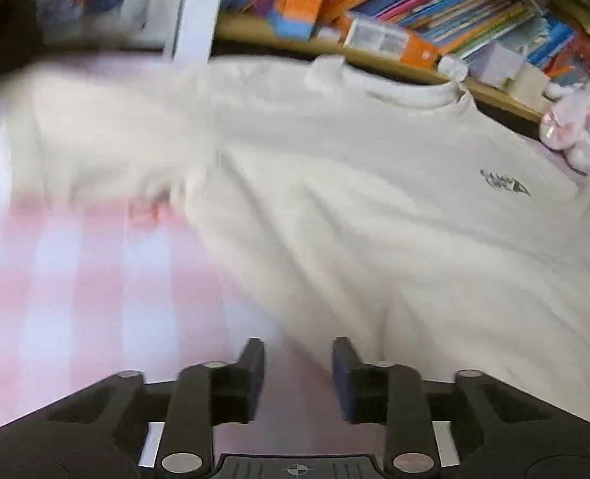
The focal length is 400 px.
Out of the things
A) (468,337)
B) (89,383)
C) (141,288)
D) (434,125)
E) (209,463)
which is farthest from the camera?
(434,125)

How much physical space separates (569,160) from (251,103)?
0.554 metres

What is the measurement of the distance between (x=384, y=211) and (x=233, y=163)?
4.47 inches

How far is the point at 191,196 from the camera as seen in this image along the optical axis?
23.9 cm

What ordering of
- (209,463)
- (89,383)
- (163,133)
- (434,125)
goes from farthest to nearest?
1. (434,125)
2. (163,133)
3. (89,383)
4. (209,463)

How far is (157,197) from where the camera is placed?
0.232 metres

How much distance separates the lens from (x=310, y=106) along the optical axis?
14.65 inches

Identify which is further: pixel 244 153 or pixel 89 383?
pixel 244 153

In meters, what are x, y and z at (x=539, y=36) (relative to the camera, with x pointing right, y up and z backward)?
(0.432, 0.365, -0.535)

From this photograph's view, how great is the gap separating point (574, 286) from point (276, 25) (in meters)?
0.420

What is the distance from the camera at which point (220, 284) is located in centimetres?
19.8

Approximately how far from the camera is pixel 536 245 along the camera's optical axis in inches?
12.46

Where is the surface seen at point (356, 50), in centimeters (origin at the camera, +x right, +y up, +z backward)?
(7.8, 24.2, -46.1)

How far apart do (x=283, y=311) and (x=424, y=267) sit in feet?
0.353

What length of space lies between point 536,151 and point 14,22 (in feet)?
2.327

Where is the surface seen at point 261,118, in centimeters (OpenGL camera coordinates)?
(-2.8, 10.3, -32.6)

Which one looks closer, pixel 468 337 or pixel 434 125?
pixel 468 337

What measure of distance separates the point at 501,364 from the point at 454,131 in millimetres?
325

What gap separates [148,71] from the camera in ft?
1.164

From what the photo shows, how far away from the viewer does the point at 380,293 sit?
8.68 inches

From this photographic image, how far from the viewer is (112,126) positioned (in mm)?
271

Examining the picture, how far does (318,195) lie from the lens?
0.889ft

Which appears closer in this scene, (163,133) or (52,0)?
(163,133)
